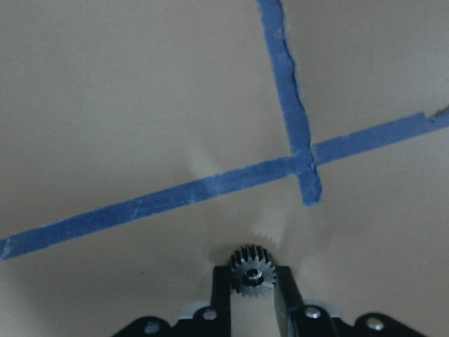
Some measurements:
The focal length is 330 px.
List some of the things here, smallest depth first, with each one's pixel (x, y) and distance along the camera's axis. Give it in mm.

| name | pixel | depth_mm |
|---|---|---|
| blue tape | [271, 12] | 126 |
| blue tape | [374, 137] | 143 |
| blue tape | [102, 219] | 146 |

